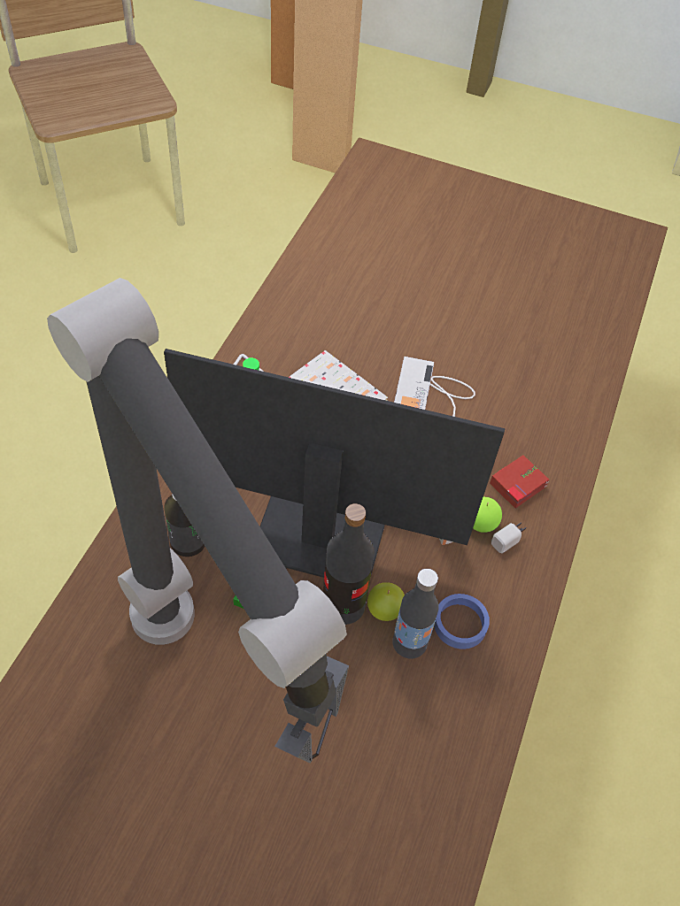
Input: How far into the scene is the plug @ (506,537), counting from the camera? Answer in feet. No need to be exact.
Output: 6 ft
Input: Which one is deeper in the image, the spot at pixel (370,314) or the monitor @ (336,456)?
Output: the spot at pixel (370,314)
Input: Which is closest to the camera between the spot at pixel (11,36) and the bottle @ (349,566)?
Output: the bottle @ (349,566)
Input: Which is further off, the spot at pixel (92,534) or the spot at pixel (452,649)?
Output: the spot at pixel (92,534)
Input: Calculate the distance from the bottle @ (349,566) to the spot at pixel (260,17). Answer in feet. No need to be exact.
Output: 11 ft
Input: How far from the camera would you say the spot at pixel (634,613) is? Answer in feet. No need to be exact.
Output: 8 ft
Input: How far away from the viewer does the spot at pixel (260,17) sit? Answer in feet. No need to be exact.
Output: 13 ft
